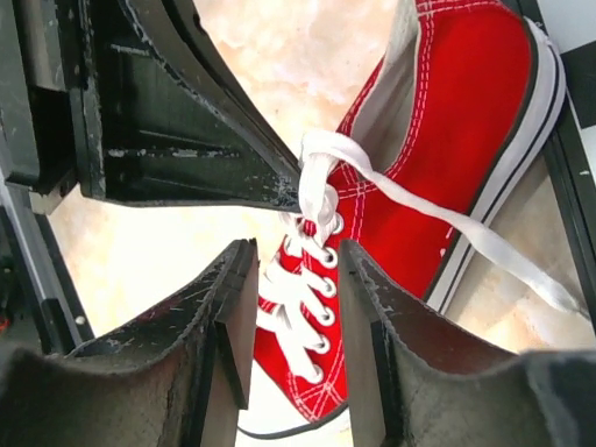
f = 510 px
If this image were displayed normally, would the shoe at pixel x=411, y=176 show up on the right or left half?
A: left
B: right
B
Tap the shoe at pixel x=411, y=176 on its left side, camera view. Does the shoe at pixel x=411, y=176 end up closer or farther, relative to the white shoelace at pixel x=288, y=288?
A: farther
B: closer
A
